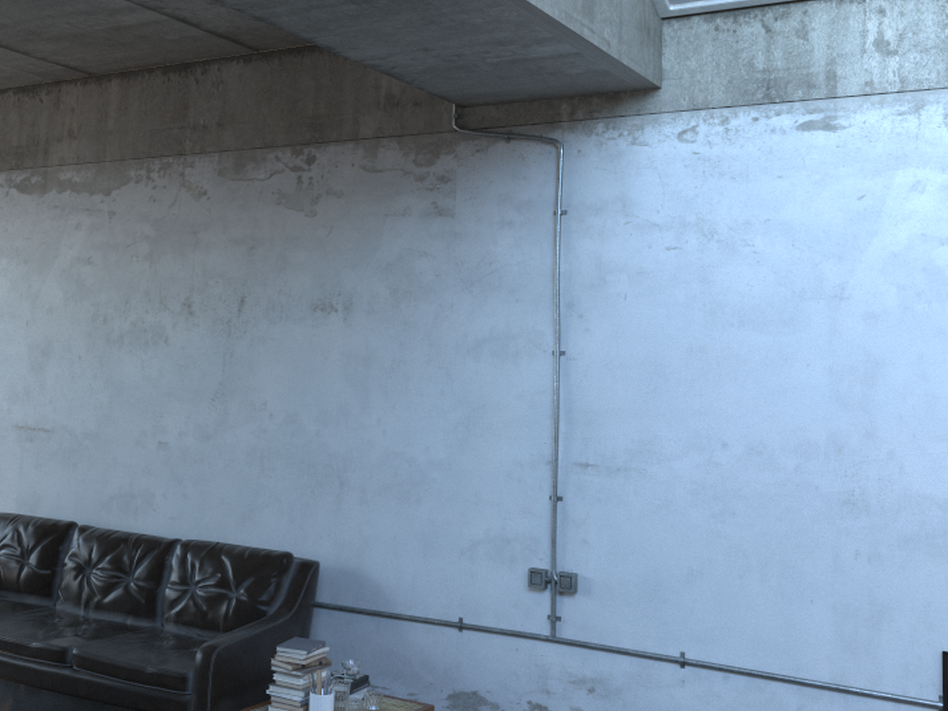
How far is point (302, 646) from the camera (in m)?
5.448
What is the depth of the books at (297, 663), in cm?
544.0
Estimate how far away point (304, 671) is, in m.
5.434
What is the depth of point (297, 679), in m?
5.435
